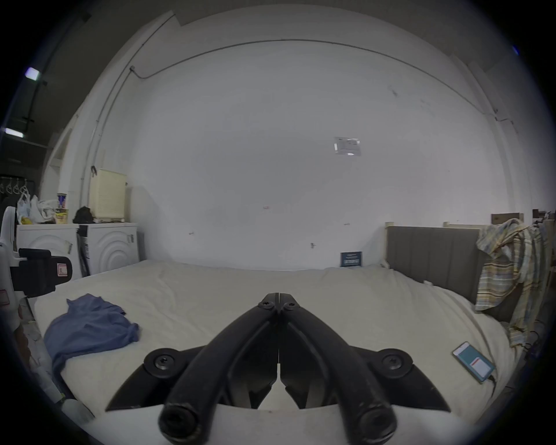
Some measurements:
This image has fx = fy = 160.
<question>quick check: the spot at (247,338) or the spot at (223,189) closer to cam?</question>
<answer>spot at (247,338)</answer>
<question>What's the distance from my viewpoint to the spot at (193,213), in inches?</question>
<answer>49.3</answer>
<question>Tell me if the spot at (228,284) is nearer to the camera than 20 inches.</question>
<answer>No.</answer>
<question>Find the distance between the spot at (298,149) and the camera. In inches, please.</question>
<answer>47.0</answer>
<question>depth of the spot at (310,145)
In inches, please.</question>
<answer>46.8</answer>
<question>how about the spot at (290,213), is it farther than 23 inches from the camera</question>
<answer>Yes.</answer>
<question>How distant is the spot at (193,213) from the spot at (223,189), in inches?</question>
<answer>13.2</answer>
